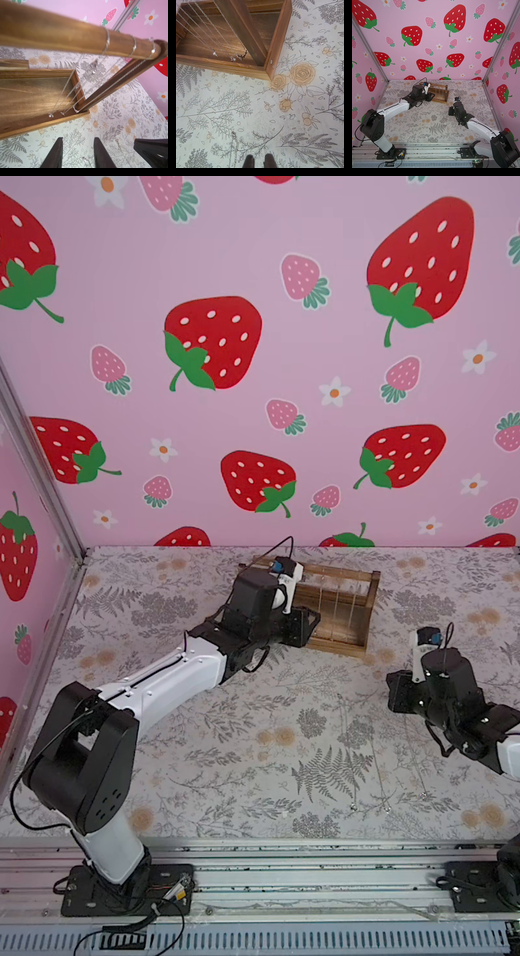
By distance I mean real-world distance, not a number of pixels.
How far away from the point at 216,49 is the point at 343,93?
0.252 meters

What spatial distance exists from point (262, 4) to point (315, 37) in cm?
12.2

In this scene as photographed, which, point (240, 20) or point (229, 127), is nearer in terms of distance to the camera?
point (240, 20)

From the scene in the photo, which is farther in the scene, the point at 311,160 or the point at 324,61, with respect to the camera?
the point at 324,61

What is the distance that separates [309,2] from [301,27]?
0.054 meters

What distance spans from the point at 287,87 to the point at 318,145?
85 millimetres

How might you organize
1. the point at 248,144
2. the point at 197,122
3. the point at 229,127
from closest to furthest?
1. the point at 248,144
2. the point at 229,127
3. the point at 197,122

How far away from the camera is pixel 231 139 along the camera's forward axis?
0.679ft

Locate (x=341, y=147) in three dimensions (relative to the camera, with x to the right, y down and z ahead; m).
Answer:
(0.095, 0.069, 0.150)

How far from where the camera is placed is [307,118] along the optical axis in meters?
0.175

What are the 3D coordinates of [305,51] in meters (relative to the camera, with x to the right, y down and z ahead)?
(0.073, -0.049, 0.215)

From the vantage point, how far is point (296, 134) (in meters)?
0.173

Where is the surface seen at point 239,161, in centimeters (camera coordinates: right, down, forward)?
(-3.0, 10.6, 18.8)

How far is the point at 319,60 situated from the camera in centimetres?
20.1

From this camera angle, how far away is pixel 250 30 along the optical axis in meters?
0.151

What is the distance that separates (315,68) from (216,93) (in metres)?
0.182

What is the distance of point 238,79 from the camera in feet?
0.812

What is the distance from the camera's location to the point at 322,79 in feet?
0.616

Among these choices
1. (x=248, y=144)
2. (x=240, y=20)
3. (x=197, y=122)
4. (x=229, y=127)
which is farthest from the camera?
(x=197, y=122)

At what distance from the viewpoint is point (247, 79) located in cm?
23.9

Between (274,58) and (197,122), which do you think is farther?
(197,122)

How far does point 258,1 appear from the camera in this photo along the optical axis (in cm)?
25.9

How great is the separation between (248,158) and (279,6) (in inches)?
9.86
